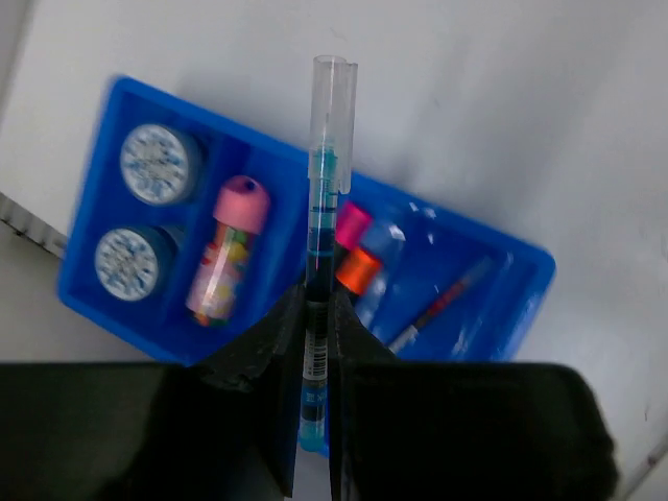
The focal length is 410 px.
(1) what is distance between the tray @ (96,214) and the spot at (542,73)
A rough figure will do. Answer in a sentence.
Solution: That's roughly 37 centimeters.
(2) Find the real distance, not the image one, between the pink marker @ (230,251) and the red pen @ (444,303). A rough figure will do. Tell me briefly.
Solution: Looks like 18 centimeters.
(3) Could you work out the distance between the thin blue pen @ (326,177) and the spot at (29,112)? A rough figure will do. Tell me briefly.
Solution: approx 48 centimeters
(4) depth check: the thin blue pen @ (326,177) vs the pink marker @ (230,251), which is farther
Answer in a sentence.
Solution: My answer is the pink marker.
(5) What's the depth of the tray @ (96,214) in this frame? A rough figure will do. Tell me briefly.
Solution: Close to 34 centimeters.
